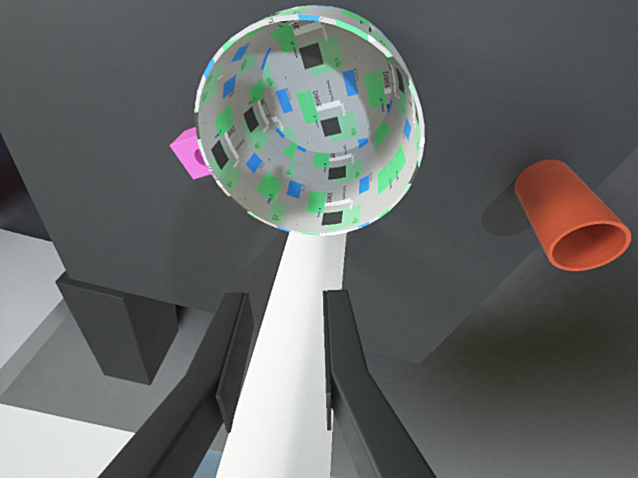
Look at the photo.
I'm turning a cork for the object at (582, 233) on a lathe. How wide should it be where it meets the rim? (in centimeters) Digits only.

5.7

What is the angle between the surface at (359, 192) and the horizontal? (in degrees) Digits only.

86

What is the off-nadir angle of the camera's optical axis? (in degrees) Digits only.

43

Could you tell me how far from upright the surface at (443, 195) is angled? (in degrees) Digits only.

90

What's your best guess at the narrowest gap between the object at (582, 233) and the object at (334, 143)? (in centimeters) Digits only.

15.5

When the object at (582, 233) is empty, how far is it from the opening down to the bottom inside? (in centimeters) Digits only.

10.6

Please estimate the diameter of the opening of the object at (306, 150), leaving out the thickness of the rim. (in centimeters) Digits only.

17.0

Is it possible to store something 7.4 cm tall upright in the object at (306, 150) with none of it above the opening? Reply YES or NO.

YES

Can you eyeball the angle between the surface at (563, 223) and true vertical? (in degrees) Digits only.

1

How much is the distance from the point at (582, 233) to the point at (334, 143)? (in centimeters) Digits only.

28.3

